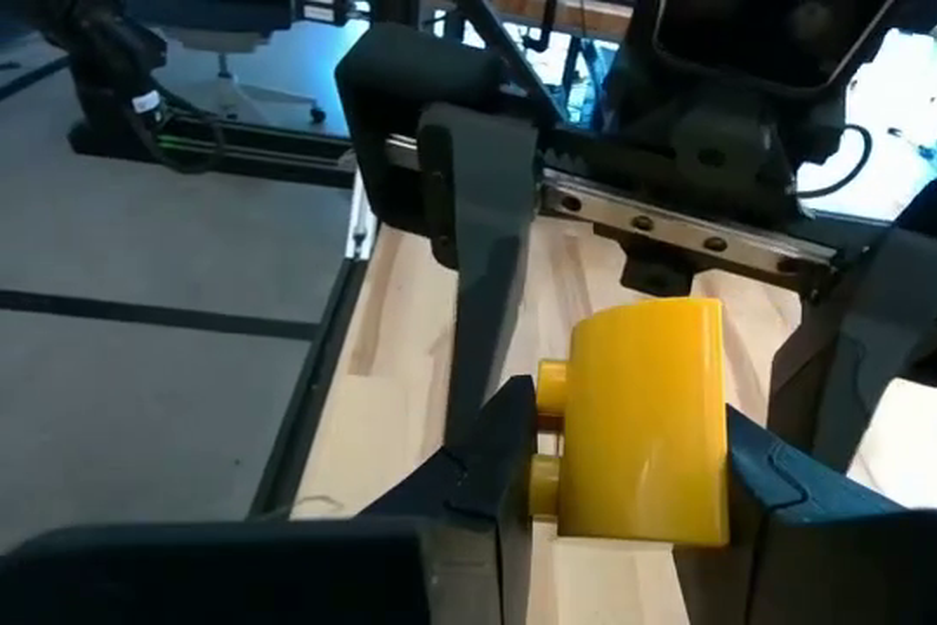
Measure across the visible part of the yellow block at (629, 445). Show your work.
Actual span ≈ 3.0 cm
Endpoints: (629, 304), (629, 539)
Span in pixels = 539 - 304 = 235 px
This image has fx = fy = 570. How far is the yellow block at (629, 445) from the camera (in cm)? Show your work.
Depth = focal length × actual span / span in pixels = 570 × 3.0 / 235 = 7.3 cm
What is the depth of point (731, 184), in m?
0.141
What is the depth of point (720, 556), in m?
0.072
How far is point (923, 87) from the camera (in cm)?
442.8
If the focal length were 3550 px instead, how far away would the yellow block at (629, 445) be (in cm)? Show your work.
Depth = focal length × actual span / span in pixels = 3550 × 3.0 / 235 = 45.3 cm
